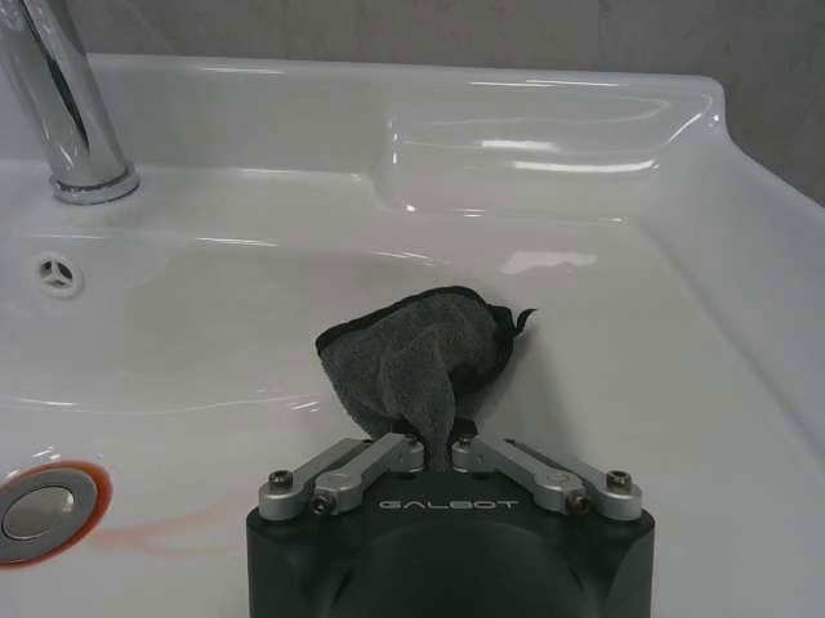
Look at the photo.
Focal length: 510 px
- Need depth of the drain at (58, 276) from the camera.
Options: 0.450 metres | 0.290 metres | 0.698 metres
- 0.290 metres
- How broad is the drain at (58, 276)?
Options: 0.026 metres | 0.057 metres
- 0.026 metres
